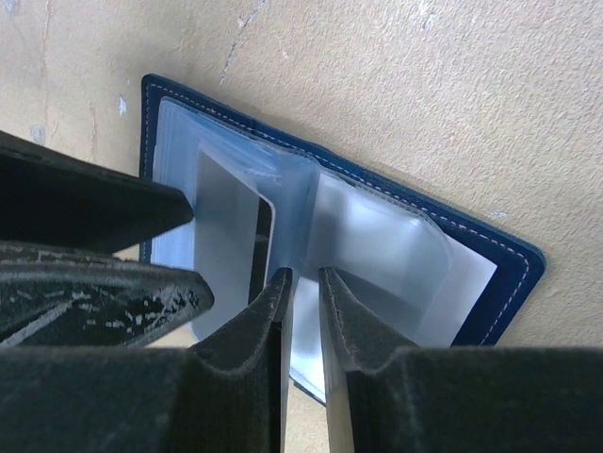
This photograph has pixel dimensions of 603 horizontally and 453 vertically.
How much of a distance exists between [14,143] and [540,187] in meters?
0.160

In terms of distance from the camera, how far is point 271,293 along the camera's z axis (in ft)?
0.375

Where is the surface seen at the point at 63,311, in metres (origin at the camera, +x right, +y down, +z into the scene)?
(-0.059, 0.021, 0.102)

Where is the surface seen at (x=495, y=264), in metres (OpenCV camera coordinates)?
(0.055, 0.011, 0.116)

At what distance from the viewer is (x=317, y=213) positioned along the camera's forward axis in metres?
0.141

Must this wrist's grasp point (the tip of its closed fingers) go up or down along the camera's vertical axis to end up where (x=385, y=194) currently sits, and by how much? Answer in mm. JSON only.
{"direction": "up", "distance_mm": 28}

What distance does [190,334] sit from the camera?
21.9 centimetres

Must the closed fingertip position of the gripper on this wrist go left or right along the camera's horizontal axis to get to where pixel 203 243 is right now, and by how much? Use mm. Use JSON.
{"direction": "left", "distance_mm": 41}

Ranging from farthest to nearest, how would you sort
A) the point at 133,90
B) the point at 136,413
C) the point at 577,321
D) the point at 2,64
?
the point at 2,64
the point at 133,90
the point at 577,321
the point at 136,413

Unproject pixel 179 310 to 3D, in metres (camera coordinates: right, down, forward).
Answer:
(-0.035, 0.024, 0.116)

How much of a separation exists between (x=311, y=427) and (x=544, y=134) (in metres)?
0.158

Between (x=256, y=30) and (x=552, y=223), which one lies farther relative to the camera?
(x=256, y=30)

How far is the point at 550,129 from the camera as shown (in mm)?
100

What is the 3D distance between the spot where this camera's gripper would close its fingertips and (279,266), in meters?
0.010

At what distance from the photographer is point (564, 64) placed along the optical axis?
9.4cm

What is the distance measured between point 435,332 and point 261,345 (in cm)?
7.5

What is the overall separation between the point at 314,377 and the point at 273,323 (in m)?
0.092

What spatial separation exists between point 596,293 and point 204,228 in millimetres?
132

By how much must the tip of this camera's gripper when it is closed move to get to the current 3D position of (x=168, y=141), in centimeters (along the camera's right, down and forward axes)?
(-5.5, -5.2, 1.7)

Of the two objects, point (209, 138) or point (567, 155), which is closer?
point (567, 155)

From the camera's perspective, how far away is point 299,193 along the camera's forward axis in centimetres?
13.7

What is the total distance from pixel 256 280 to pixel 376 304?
0.046 metres

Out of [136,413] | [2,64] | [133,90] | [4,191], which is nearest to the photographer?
[136,413]

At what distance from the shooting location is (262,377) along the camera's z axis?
6.3 centimetres

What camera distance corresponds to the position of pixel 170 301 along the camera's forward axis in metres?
0.114

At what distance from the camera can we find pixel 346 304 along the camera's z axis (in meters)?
0.105

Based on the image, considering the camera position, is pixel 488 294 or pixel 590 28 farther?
pixel 488 294
